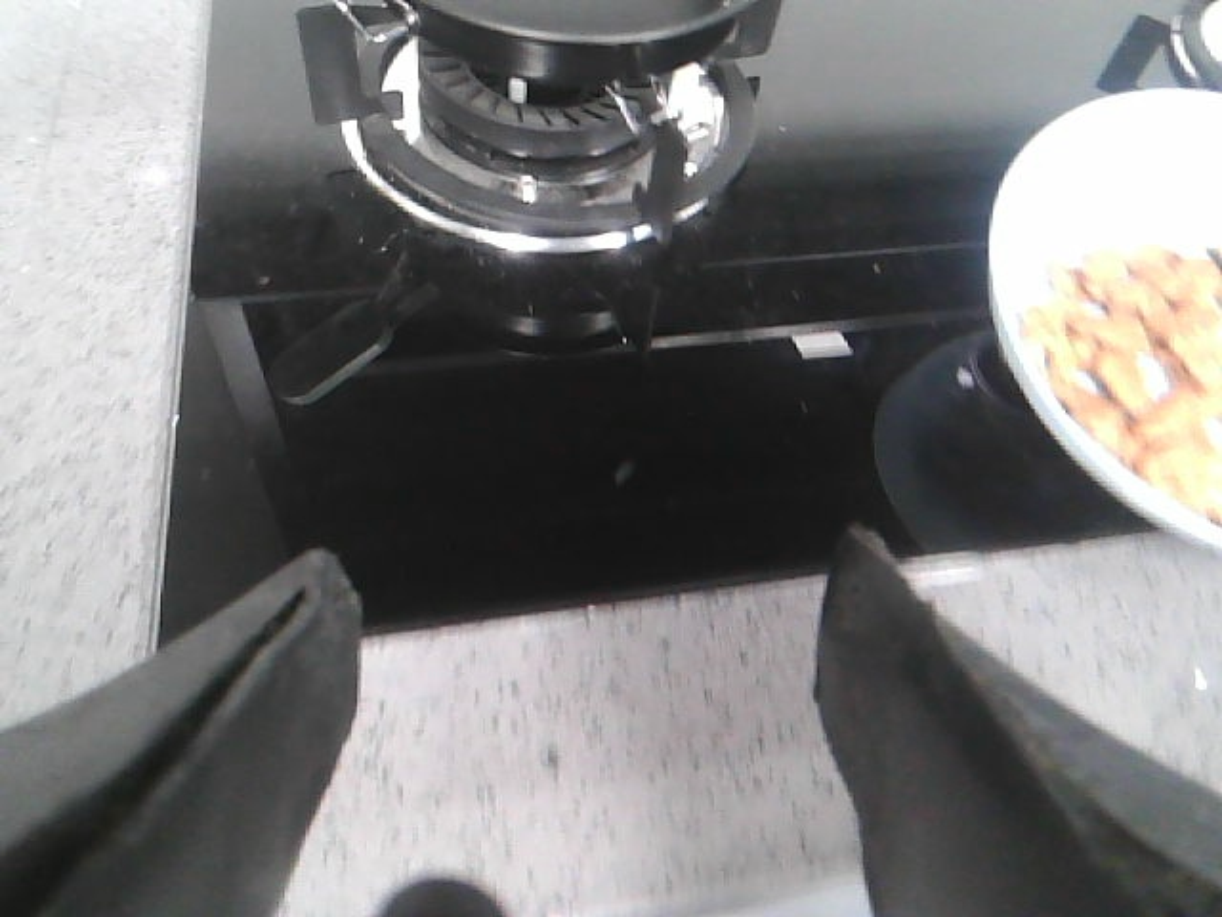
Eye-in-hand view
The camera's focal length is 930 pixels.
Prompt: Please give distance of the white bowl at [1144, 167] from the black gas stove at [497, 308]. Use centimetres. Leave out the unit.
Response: 24.4

